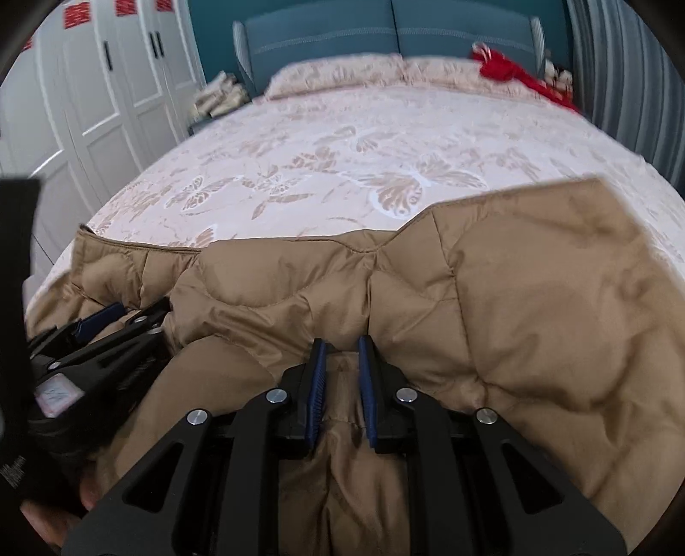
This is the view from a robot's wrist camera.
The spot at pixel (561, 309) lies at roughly seven centimetres from the camera.
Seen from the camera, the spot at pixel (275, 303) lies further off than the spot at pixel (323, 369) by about three centimetres.
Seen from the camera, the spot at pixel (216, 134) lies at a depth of sixty-eight centimetres.
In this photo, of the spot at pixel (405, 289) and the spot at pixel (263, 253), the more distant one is the spot at pixel (263, 253).
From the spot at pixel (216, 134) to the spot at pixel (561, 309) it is ninety-one centimetres.
